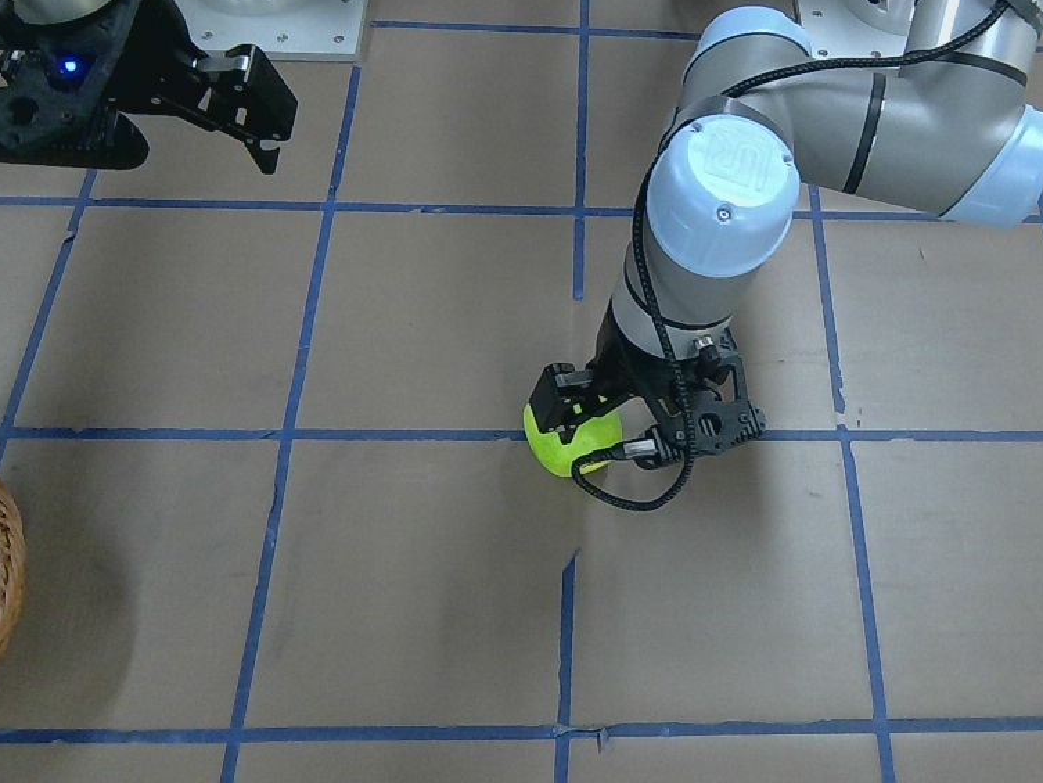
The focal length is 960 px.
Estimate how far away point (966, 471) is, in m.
0.856
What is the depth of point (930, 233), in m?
0.976
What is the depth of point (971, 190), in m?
0.562
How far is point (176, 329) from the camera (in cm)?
88.9
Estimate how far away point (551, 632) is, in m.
0.770
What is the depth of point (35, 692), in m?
0.724
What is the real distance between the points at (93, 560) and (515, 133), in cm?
54.7
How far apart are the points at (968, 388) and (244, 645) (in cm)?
65.6
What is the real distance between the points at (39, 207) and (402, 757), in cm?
63.6
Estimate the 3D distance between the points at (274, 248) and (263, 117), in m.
0.400
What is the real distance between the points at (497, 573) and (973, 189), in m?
0.485
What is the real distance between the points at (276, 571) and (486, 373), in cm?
23.6
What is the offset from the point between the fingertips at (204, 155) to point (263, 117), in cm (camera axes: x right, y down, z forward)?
6.6, -1.3, -6.8
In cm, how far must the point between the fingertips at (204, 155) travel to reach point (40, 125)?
18.0
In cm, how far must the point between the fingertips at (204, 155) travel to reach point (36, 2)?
19.3
